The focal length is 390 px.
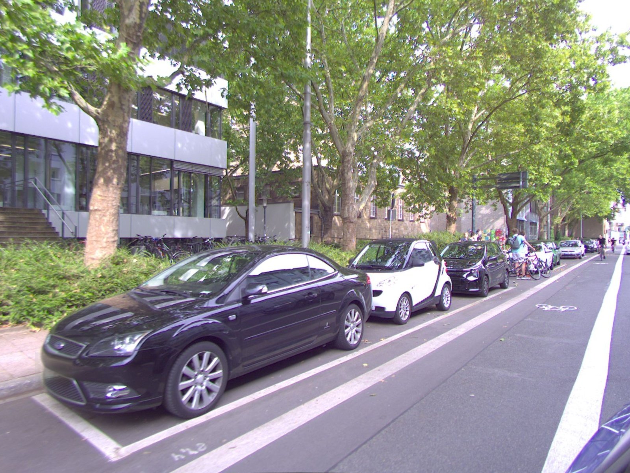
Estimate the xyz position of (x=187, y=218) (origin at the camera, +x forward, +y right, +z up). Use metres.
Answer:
(22.41, -7.39, 0.97)

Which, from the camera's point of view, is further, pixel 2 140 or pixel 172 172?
pixel 172 172

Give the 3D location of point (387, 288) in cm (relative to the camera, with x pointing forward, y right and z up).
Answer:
(712, 130, -90)

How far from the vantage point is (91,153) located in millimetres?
22510

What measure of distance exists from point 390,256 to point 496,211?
4989cm

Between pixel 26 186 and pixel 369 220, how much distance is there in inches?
1314

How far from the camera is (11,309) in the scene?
5507mm

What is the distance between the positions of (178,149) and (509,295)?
18229mm

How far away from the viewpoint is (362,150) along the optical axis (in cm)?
1620

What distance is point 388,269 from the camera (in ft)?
24.2

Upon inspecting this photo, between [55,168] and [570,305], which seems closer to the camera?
[570,305]

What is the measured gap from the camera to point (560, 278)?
48.3 ft

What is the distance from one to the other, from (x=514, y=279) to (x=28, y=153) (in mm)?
21470

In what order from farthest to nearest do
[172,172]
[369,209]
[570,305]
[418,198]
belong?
[369,209]
[418,198]
[172,172]
[570,305]

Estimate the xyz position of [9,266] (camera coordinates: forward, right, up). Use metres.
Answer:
(6.63, -5.33, -0.51)

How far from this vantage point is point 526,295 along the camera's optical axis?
1066 cm

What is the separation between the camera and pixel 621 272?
55.6 feet

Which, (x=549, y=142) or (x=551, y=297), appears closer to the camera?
(x=551, y=297)

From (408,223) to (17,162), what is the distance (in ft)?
143

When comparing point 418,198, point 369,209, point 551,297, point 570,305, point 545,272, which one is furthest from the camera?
point 369,209

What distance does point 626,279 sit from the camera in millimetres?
14393

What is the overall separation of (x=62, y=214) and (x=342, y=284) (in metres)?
10.2

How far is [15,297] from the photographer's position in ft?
18.2
